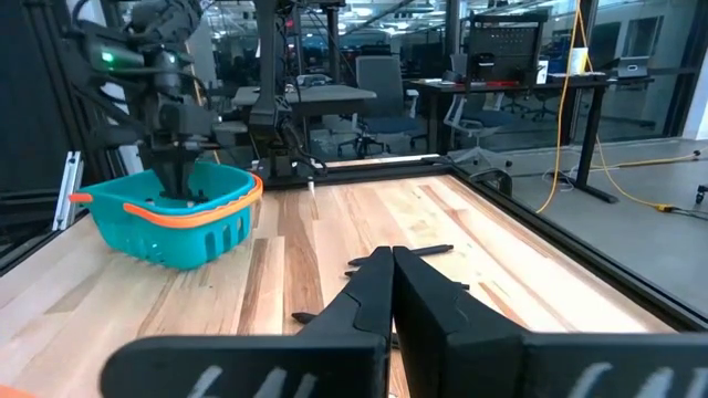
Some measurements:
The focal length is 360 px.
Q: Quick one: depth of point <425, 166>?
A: 0.87 meters
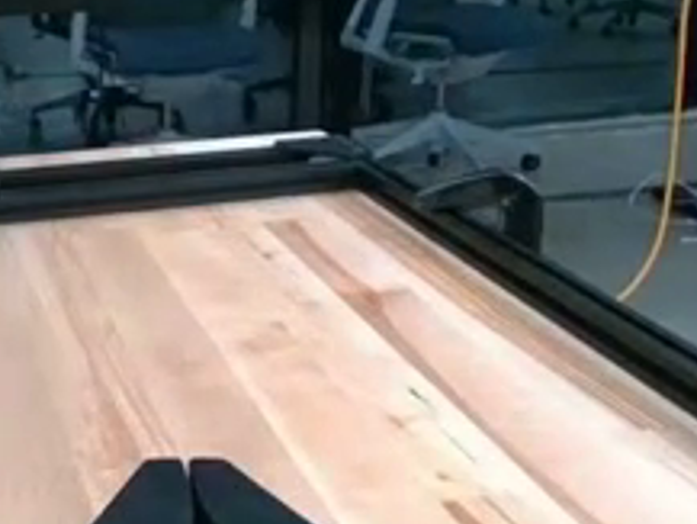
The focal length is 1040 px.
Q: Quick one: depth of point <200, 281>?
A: 0.66 meters
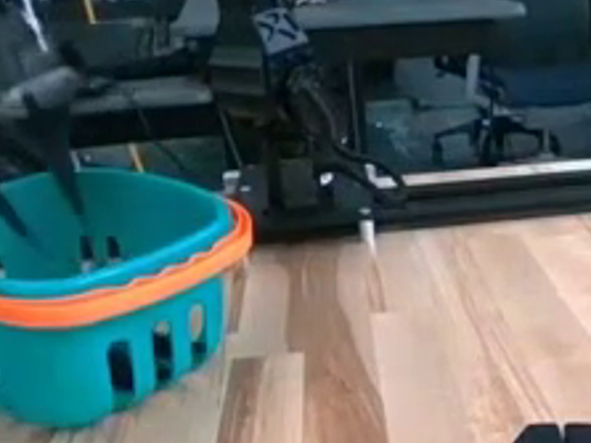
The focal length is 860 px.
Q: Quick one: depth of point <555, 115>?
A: 3.31 meters
